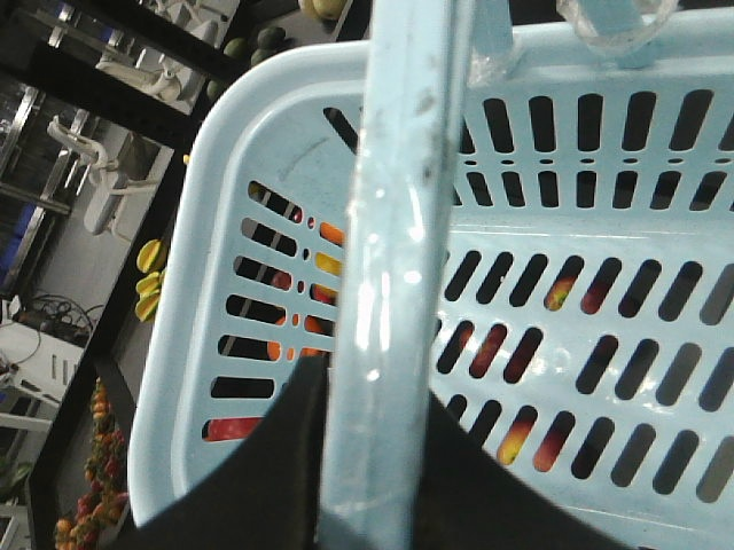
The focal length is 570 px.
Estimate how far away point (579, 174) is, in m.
0.266
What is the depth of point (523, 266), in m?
0.314
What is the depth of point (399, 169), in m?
0.089
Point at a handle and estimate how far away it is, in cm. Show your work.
Pixel: (397, 228)
Edges: (344, 268), (441, 279)
Apparent span = √((441 - 344)² + (279 - 268)²) = 98 px
Actual span ≈ 1.5 cm
Distance = focal length · actual span / apparent span = 570 · 1.5 / 98 = 8.7 cm
